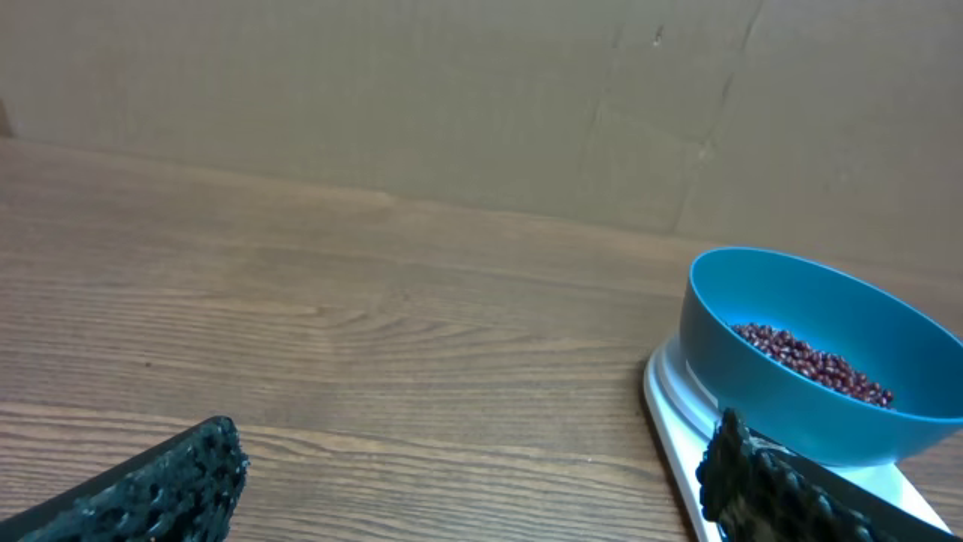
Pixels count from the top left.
Distance from the claw tips to the bowl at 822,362 is estimated at 0.35 m.
Distance from the claw tips to the scale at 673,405 is estimated at 0.27 m.
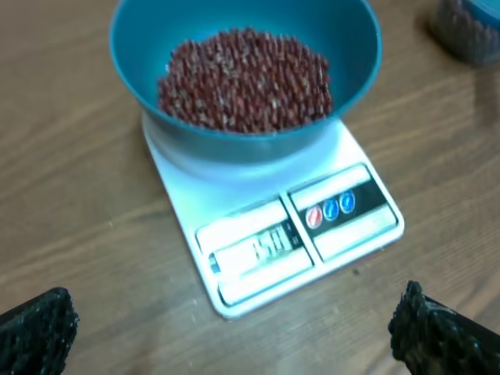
Distance from the claw tips to the scale at 364,225 is estimated at 0.18 m.
